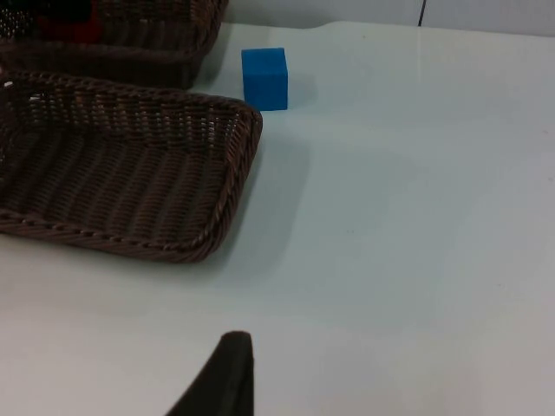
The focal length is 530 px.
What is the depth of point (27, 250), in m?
0.477
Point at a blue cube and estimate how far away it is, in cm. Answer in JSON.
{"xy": [264, 78], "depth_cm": 57.0}
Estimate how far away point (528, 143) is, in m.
0.569
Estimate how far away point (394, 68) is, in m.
0.659
